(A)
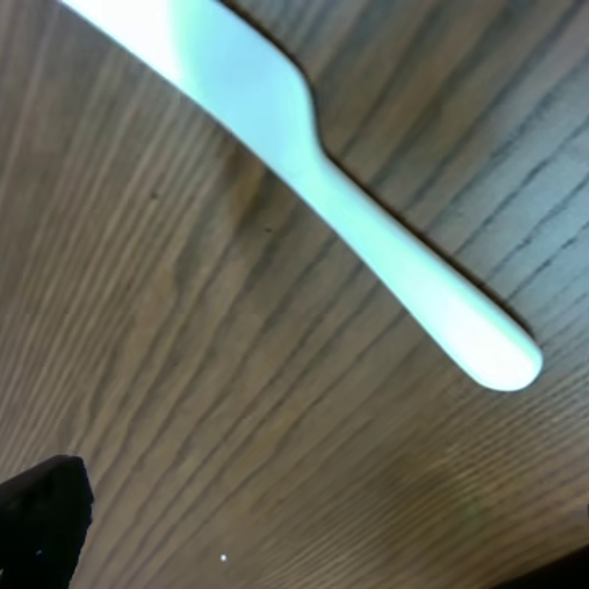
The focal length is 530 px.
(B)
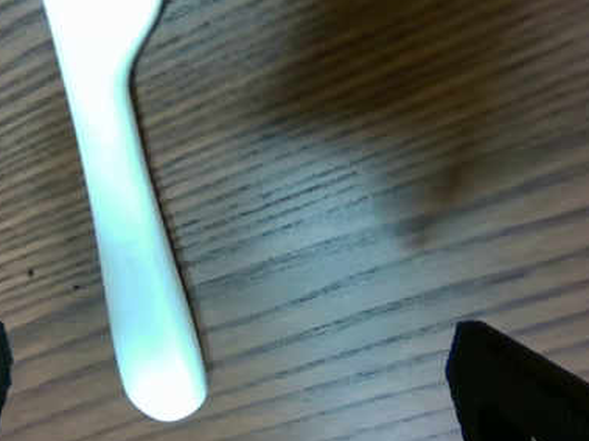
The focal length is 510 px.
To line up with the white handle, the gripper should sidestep left.
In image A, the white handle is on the right.
